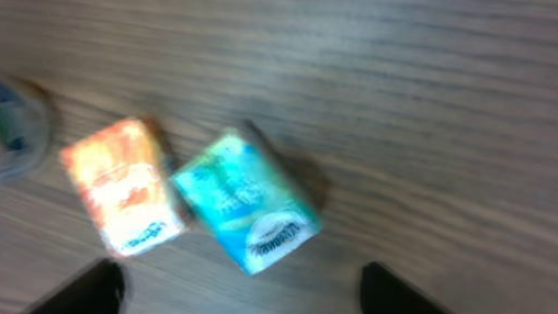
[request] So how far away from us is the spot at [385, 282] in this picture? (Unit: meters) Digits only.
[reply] 0.08
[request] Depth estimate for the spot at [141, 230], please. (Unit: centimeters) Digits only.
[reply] 20
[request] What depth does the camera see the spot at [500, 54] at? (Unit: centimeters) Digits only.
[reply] 20
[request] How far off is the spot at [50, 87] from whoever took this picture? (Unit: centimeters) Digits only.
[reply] 22
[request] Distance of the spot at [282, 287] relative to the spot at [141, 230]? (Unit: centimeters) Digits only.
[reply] 10
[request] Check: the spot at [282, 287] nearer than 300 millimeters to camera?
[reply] Yes.
